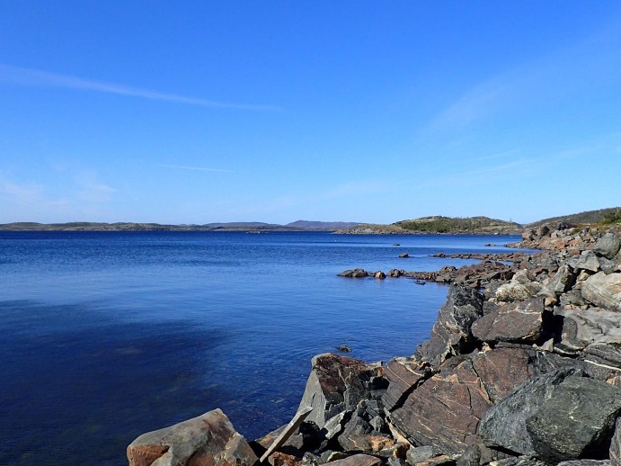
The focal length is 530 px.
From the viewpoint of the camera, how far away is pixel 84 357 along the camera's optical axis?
24489 mm

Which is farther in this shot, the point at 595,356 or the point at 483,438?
the point at 595,356

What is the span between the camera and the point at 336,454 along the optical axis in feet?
37.7

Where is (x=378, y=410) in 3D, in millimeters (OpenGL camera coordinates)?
(1770, -4613, -13344)

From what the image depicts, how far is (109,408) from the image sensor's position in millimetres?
17609

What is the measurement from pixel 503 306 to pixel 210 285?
43109mm

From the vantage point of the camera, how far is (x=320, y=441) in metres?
13.3

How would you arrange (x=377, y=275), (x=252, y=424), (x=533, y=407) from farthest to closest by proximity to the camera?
(x=377, y=275) > (x=252, y=424) > (x=533, y=407)

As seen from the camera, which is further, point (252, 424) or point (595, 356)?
point (252, 424)

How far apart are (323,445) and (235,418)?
4885 mm

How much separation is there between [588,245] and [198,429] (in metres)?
65.2

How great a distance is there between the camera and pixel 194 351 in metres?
25.7

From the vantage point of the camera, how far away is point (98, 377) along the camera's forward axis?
2131cm

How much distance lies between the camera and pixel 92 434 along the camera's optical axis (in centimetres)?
1551

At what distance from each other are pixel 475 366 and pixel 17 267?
75595 millimetres

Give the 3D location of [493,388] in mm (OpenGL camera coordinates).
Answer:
(4155, -3523, -11603)

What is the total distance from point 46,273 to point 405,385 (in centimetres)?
6334

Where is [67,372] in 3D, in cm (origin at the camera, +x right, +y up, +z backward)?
(-1002, -583, -2196)

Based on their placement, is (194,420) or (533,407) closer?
(533,407)

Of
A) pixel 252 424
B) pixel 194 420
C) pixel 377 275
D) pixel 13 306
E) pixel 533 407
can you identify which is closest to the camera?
pixel 533 407

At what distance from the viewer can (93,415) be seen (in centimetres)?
1704

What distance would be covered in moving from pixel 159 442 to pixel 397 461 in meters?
5.73

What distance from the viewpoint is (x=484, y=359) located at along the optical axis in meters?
12.4
